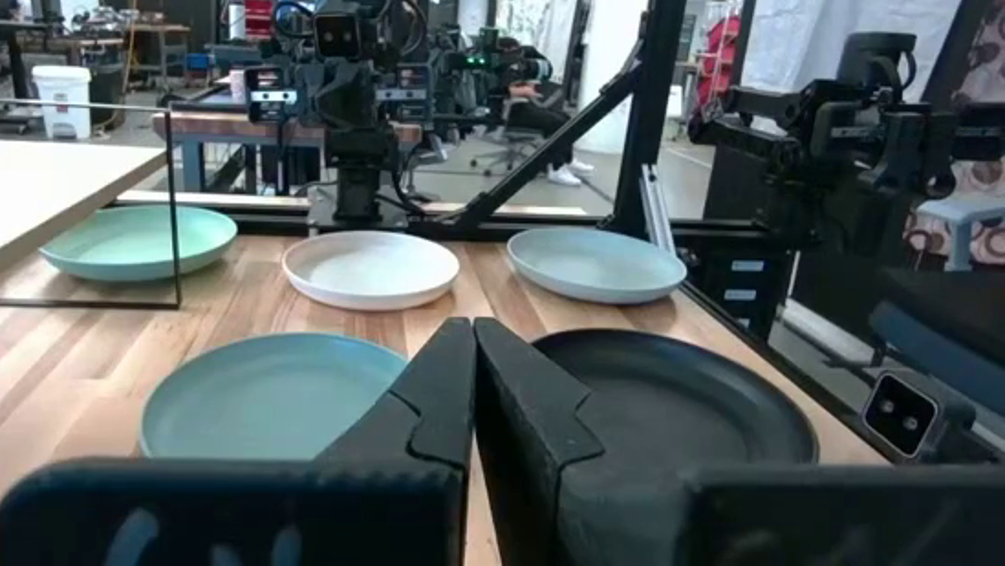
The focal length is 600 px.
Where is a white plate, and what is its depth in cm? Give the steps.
Pixel: (379, 272)
Edges: (284, 271), (458, 271)
Apparent size = 458 − 284 = 174 px
Physical size ≈ 18.3 cm
Distance from the camera = focal length × physical size / apparent size = 600 × 18.3 / 174 = 63.1 cm
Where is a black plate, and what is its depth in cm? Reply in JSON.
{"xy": [681, 411], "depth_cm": 43.0}
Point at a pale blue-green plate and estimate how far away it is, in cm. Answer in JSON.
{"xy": [116, 248], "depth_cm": 65.4}
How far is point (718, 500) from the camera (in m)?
0.035
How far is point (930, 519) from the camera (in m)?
0.036
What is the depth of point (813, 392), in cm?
47.0
